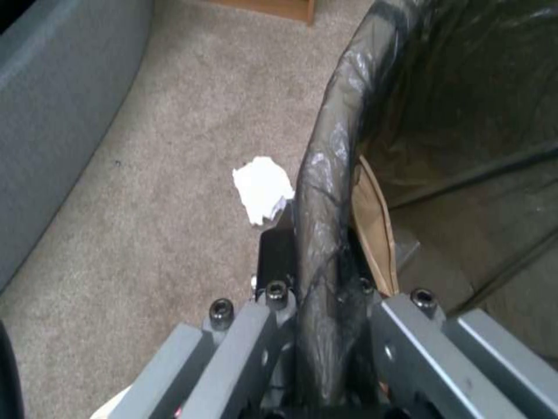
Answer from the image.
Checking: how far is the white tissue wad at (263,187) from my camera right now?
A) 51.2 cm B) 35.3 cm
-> A) 51.2 cm
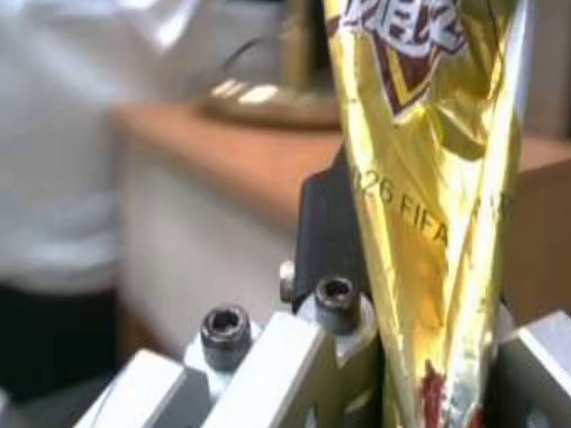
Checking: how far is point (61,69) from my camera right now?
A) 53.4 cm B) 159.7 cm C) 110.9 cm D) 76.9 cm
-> A) 53.4 cm
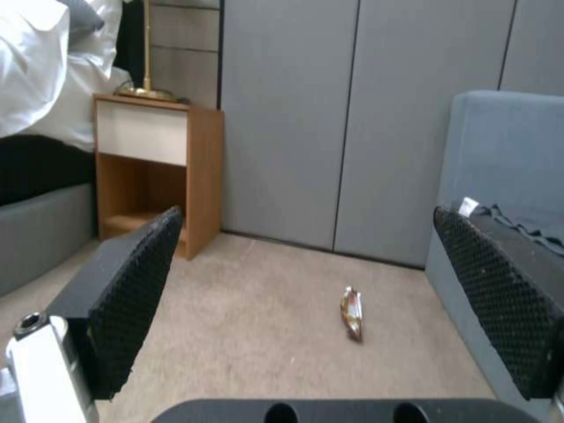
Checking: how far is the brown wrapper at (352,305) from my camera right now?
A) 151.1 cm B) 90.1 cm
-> B) 90.1 cm
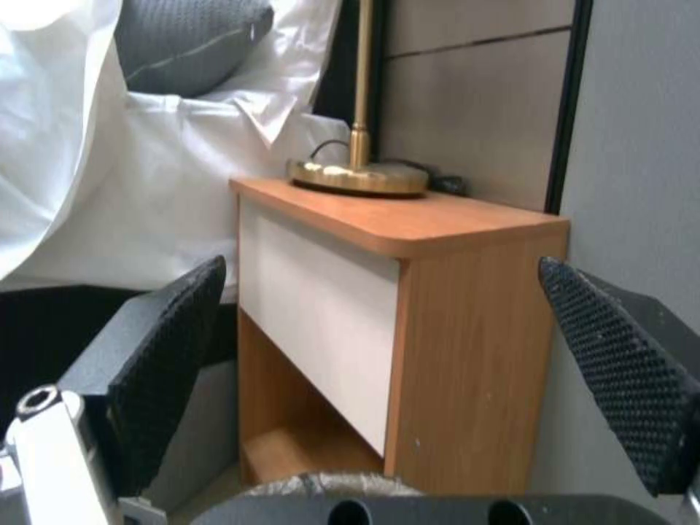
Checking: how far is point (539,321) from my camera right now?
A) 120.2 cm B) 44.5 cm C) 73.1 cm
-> B) 44.5 cm
